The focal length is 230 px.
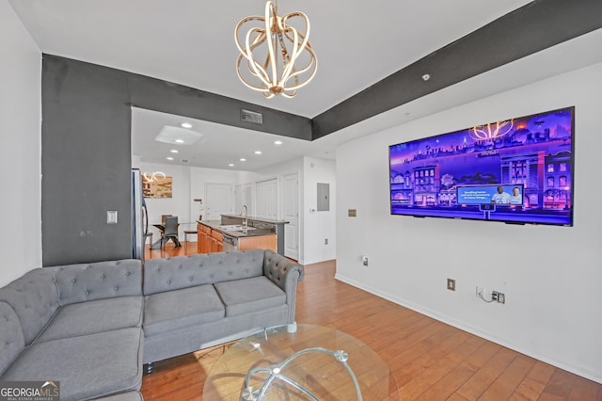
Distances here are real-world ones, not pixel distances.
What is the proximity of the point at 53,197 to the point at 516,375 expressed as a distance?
441cm

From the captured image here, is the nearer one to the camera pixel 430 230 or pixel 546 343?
pixel 546 343

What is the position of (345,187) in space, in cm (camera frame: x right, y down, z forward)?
(77, -22, 399)

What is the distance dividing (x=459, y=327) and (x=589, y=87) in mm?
2428

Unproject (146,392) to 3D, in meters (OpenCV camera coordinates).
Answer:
(-1.10, 1.36, 1.65)

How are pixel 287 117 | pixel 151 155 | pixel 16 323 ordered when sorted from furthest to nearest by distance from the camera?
pixel 151 155, pixel 287 117, pixel 16 323

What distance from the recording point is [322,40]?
2.06 metres

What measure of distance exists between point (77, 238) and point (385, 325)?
3.37 meters

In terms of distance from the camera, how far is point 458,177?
7.60 ft

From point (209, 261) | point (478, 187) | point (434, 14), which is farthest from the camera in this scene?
point (209, 261)

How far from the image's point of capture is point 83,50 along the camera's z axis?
2193 millimetres

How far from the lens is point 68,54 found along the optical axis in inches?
88.3

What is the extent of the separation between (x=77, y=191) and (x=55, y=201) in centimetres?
19

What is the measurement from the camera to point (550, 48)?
1630mm

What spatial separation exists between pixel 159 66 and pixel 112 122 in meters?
0.79

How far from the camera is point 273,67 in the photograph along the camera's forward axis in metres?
1.32

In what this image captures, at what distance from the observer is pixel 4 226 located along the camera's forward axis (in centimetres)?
167

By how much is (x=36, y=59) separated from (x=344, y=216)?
4.02 m

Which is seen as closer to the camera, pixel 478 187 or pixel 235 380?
pixel 235 380

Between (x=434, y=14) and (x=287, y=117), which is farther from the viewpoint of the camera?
(x=287, y=117)

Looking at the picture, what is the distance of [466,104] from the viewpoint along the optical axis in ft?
8.20

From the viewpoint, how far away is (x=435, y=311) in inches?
108

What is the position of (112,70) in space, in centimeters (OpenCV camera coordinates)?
(-201, -139, 248)
